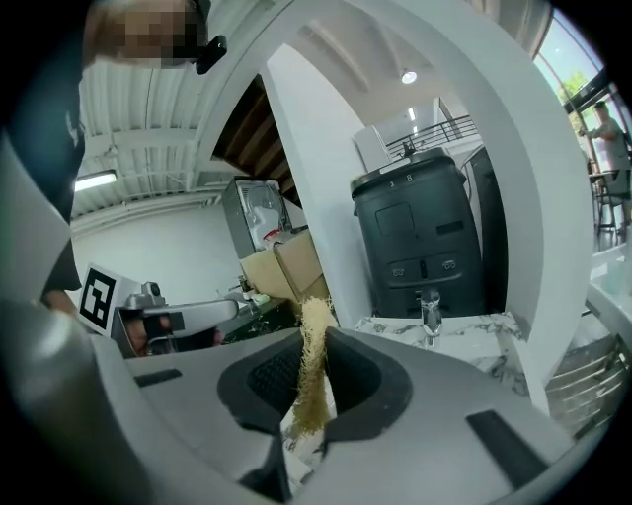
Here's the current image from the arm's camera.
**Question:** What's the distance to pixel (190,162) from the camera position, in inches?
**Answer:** Approx. 57.6 in

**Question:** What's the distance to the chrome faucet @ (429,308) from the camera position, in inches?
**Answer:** Approx. 10.9 in

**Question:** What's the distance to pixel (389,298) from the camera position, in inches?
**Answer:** Approx. 28.4 in

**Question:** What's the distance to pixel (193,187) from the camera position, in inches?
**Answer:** Approx. 78.9 in

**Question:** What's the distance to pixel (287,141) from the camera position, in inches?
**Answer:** Approx. 29.8 in

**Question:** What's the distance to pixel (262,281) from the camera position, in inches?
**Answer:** Approx. 35.7 in

